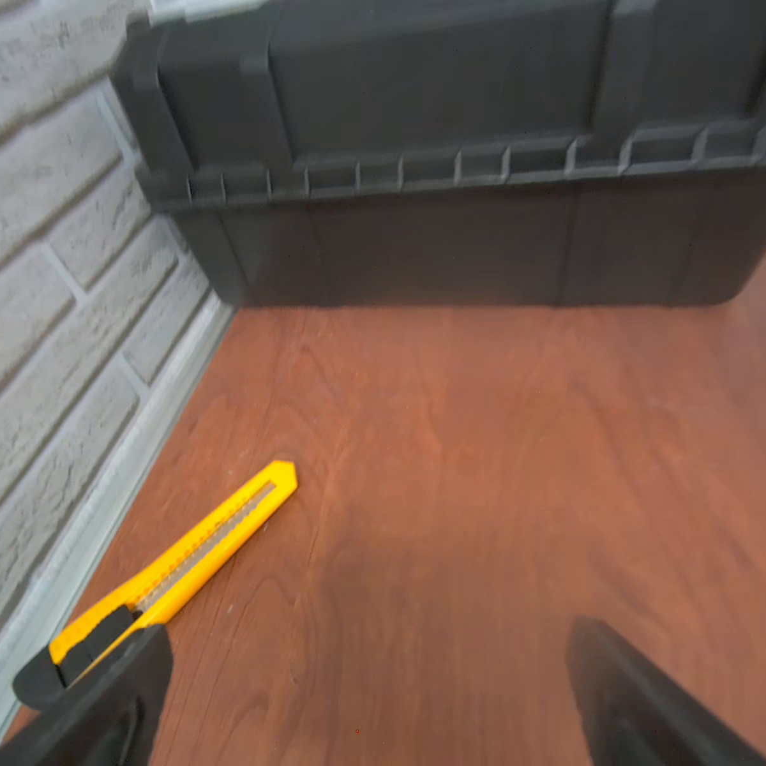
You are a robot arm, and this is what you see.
To be level with the black toolbox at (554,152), the gripper must still advance 200 millimetres.
To be level with the yellow utility knife at (145,602), the gripper must still advance 97 millimetres.
The up/down offset of the black toolbox from the tool axis, in the tool frame, is 93 millimetres up.
The lateral move that lines the hand up with the black toolbox is 99 millimetres to the right.
